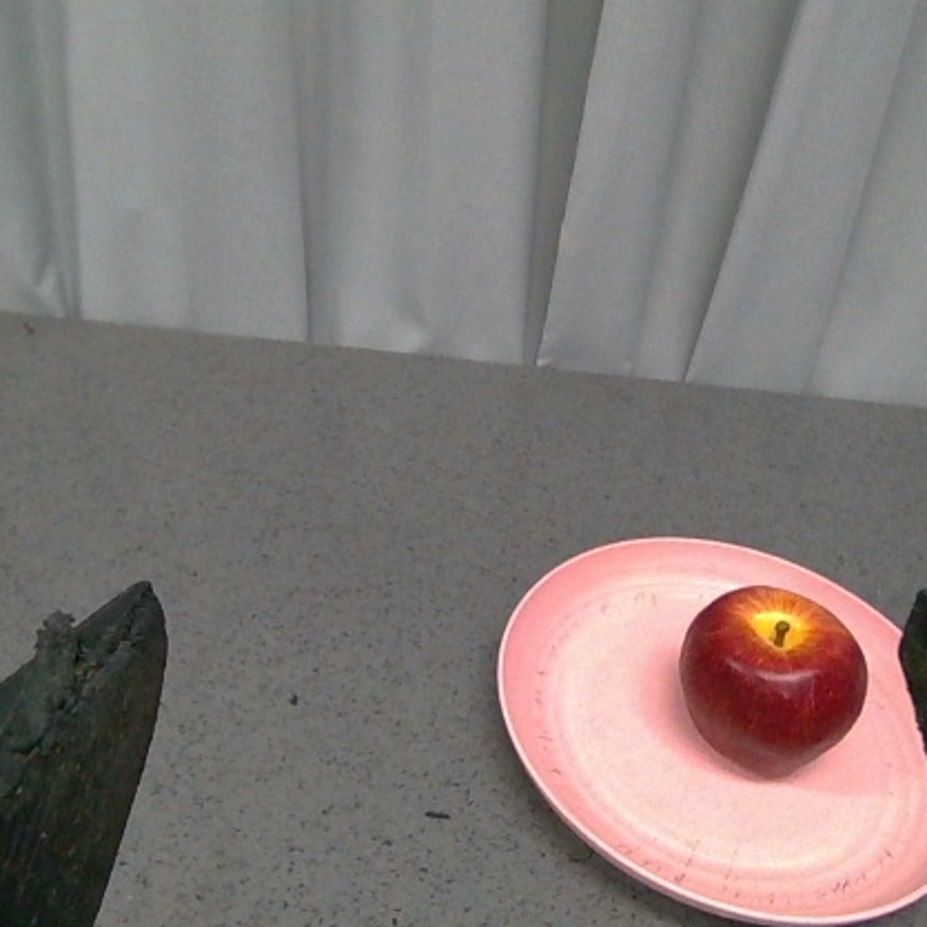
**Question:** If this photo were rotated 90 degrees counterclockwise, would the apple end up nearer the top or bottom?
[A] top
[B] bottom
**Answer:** A

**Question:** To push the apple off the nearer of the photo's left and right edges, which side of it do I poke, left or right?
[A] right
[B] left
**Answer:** B

